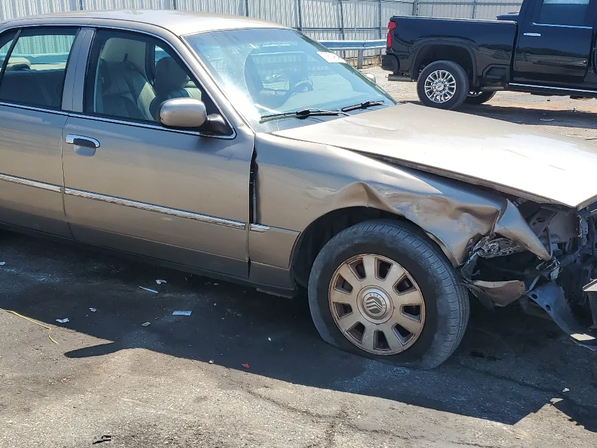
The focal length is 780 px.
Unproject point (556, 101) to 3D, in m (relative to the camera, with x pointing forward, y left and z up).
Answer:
(16.37, -5.29, 2.51)

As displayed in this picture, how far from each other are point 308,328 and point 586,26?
9.85 metres

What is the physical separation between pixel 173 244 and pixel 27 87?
1557 mm

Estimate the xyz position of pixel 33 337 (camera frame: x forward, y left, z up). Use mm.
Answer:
(4231, 1458, -622)

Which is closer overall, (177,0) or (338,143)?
(338,143)

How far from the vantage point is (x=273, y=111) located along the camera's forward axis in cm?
442

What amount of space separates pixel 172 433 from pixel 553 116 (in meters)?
12.2

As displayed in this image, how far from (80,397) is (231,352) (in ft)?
2.81

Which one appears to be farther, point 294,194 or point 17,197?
point 17,197

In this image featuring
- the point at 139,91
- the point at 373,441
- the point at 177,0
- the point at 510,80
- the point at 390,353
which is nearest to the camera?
the point at 373,441

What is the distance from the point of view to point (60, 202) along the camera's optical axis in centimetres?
486

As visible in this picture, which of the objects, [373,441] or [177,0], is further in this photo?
[177,0]

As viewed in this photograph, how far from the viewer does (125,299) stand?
4.79 meters

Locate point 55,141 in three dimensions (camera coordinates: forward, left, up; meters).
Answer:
(4.78, 1.50, 0.51)

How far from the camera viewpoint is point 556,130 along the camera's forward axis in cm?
1234

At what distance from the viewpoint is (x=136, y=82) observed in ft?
15.5

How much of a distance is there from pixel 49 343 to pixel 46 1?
14.0 m

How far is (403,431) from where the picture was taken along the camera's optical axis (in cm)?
333

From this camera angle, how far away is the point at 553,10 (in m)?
12.7

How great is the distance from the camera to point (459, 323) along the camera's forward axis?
3752 mm

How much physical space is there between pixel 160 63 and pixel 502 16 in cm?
1034

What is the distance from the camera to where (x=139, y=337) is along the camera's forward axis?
13.9 ft

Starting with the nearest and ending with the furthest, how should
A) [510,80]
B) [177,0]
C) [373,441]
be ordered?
1. [373,441]
2. [510,80]
3. [177,0]
